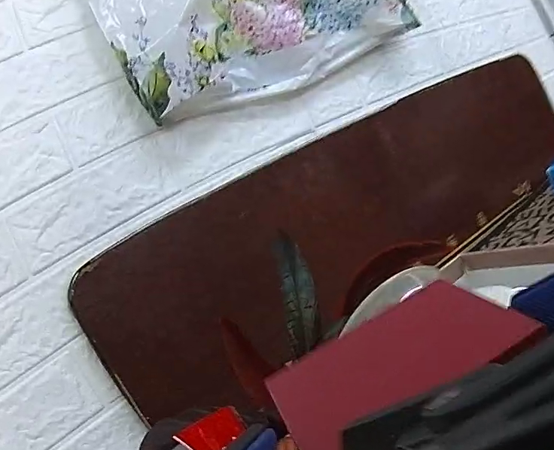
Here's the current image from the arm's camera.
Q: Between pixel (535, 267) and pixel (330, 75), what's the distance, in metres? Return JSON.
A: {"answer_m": 0.393}
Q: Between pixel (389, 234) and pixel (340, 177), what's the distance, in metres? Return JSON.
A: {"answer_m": 0.099}
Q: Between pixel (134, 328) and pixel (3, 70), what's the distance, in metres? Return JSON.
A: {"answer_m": 0.310}
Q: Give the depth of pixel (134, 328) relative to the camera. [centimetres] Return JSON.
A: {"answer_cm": 53.9}
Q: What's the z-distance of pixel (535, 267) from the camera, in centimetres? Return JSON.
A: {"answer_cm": 48.3}
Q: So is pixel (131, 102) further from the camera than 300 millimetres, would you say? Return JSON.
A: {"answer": true}
